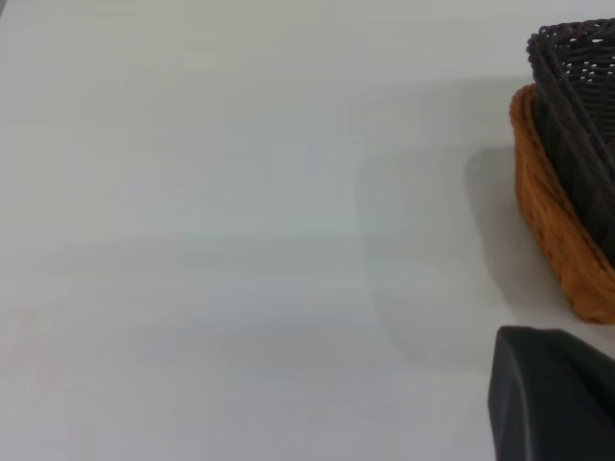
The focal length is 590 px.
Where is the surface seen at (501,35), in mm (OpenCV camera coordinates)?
(168, -183, 533)

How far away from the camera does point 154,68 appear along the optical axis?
532mm

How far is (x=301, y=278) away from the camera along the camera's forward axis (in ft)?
1.382

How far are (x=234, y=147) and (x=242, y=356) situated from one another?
0.586ft

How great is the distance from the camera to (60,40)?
1.826 ft

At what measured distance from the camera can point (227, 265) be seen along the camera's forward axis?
0.421 meters

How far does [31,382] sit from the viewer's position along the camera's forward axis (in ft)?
1.255

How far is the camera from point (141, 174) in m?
0.467

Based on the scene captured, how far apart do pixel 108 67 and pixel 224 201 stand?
0.190 m

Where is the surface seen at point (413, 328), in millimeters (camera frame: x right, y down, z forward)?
(67, 61, 397)

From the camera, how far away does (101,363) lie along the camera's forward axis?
1.274 feet

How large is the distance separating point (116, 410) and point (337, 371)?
0.140 metres

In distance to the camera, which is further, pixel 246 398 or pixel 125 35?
pixel 125 35

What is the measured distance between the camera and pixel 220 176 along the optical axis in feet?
1.520

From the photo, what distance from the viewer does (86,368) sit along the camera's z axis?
387mm

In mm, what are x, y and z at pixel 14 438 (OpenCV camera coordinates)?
(-182, 123, 362)

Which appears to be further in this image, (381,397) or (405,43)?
(405,43)

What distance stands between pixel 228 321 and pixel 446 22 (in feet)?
1.147

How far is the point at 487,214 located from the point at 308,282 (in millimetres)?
148

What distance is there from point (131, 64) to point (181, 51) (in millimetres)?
46
